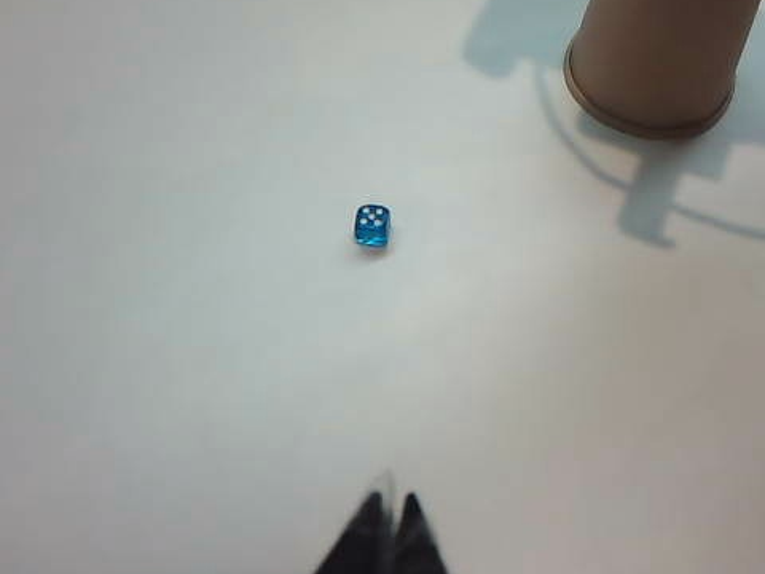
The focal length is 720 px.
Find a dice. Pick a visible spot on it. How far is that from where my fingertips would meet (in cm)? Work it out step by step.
Where the fingertips would meet: pixel (389, 523), depth ≈ 9.5 cm
Dice: pixel (373, 216), depth ≈ 25.9 cm
Ahead = object depth − fingertip depth = 25.9 − 9.5 = 16.4 cm
Right of the fingertips ≈ -2.2 cm
Down from the fingertips ≈ -4.4 cm
Total distance = √(ahead² + right² + down²) = √(16.4² + (-2.2)² + (-4.4)²) = 17.1 cm
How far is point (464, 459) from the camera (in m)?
0.225
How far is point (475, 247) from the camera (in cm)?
26.7
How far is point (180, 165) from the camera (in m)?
0.283
